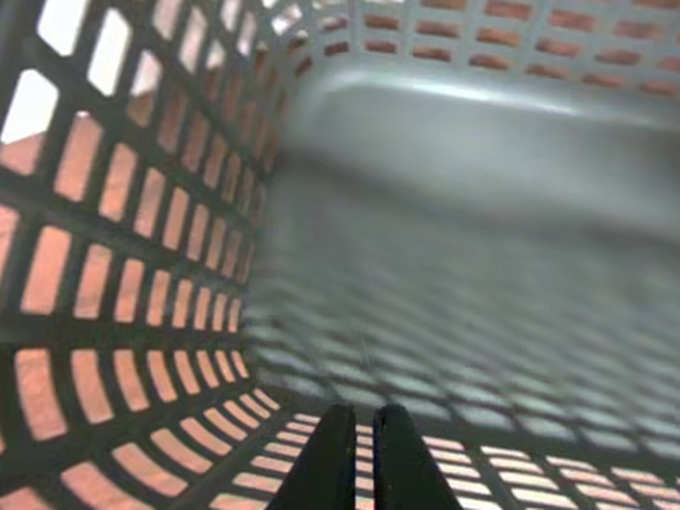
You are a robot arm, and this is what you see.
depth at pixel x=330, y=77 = 35.6 centimeters.
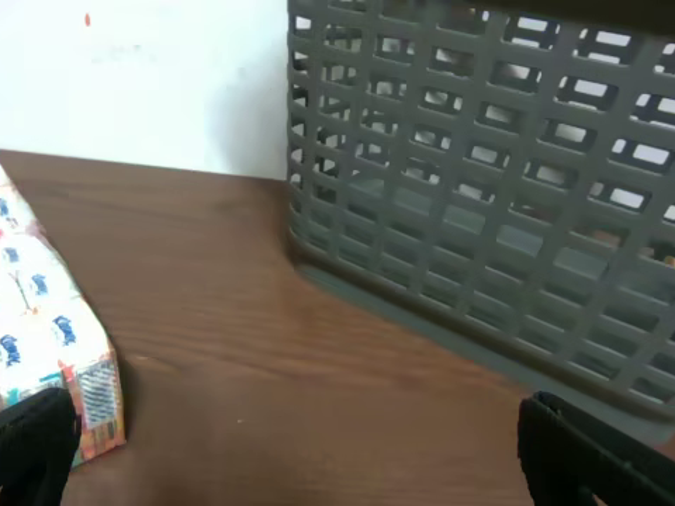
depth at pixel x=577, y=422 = 8.3 centimeters.
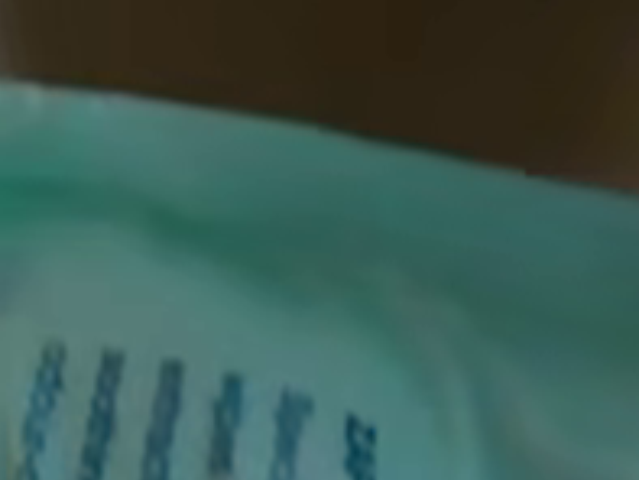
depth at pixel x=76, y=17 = 11.3 centimeters.
